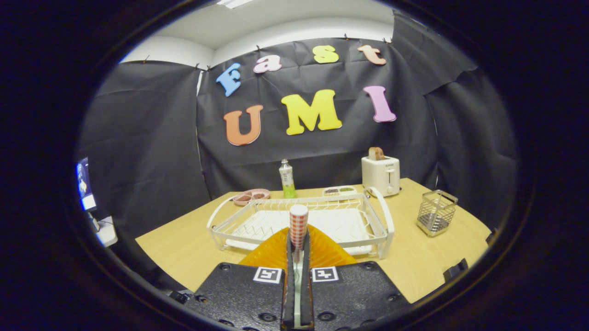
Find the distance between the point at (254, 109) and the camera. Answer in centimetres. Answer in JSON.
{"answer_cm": 88.2}
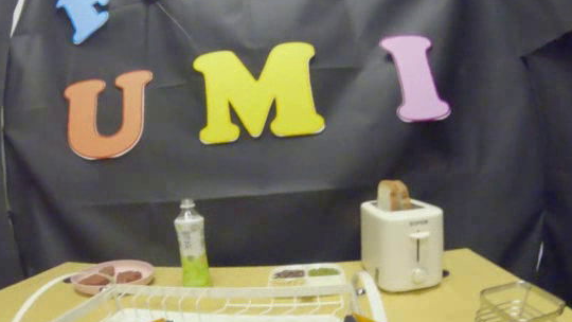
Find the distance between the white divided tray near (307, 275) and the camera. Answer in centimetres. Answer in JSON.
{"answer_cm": 68.1}
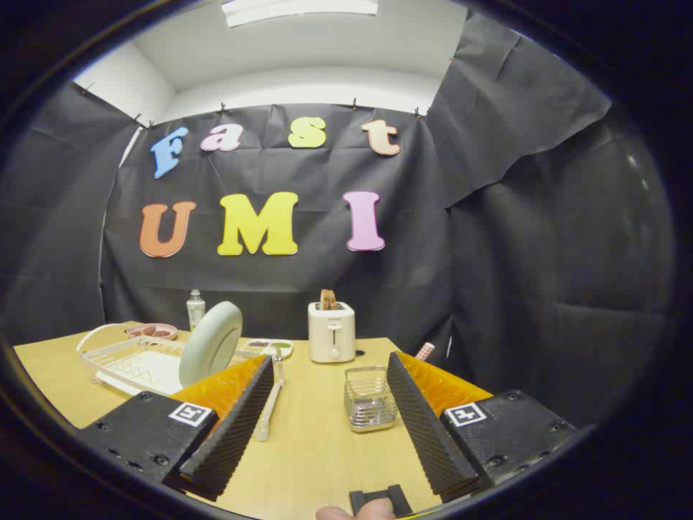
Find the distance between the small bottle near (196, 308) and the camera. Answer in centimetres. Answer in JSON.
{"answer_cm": 33.5}
